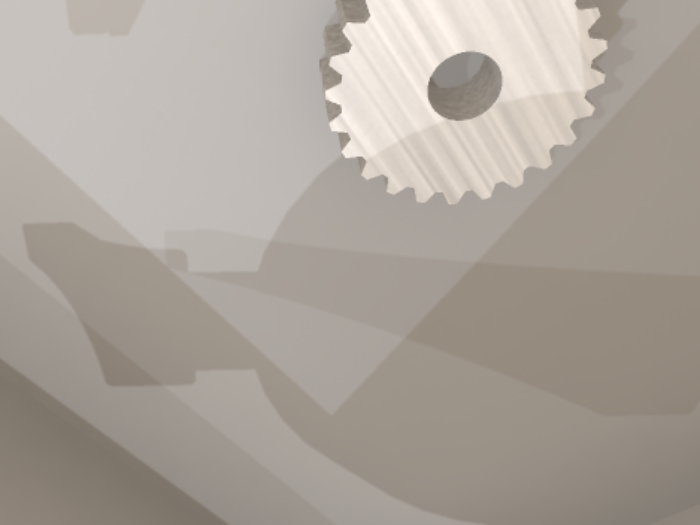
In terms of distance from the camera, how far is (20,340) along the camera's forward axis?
13.9 cm

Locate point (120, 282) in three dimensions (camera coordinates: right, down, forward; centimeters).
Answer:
(-3.6, 0.3, 13.4)

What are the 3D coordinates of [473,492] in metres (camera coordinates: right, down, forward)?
(0.024, 0.046, 0.174)

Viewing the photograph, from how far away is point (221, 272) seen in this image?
135mm

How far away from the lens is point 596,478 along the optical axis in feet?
0.572

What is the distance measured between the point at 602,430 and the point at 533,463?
0.047 ft

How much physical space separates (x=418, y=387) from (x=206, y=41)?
7.3 cm

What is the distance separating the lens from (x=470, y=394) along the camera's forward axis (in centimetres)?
15.7

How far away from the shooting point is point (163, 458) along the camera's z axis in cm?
15.9

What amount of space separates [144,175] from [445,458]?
0.082 meters

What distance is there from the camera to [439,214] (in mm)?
132

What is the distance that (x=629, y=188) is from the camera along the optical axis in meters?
0.133

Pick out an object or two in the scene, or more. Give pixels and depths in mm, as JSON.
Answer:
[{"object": "tray", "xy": [257, 291], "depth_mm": 138}, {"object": "gear", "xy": [439, 23], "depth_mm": 104}]

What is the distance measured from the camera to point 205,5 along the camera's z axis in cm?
10.9
